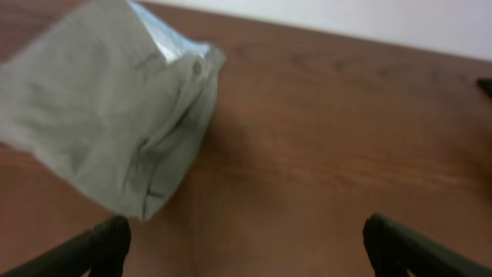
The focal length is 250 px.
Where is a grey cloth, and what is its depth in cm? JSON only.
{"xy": [108, 93], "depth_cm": 33.5}
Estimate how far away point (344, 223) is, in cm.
34.9
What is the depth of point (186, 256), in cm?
28.8
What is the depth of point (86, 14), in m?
0.356
